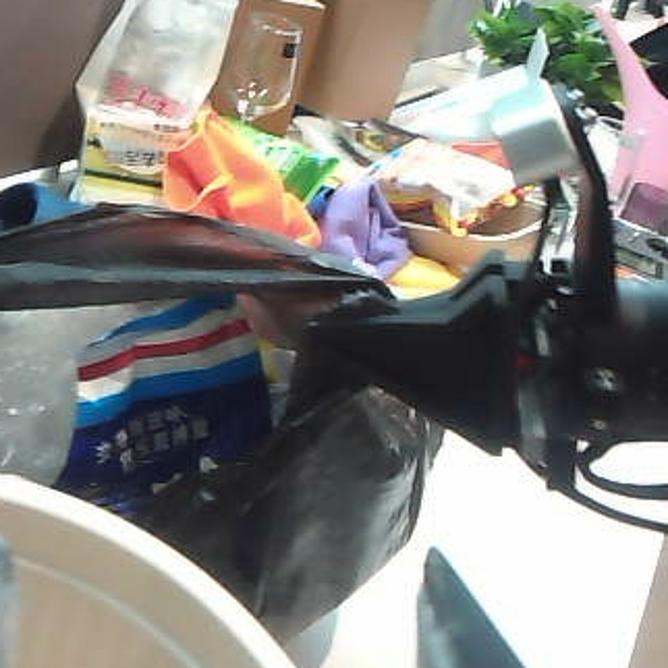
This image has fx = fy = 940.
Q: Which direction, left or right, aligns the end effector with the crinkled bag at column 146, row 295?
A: left
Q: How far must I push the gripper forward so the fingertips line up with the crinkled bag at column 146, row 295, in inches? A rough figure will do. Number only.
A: 11
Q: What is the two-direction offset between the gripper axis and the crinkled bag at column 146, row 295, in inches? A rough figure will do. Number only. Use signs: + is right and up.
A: [-2, -6]
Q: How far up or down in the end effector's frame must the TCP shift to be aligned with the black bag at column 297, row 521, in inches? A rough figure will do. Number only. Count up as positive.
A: -9
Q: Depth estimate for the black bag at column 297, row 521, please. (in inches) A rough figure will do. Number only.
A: 16
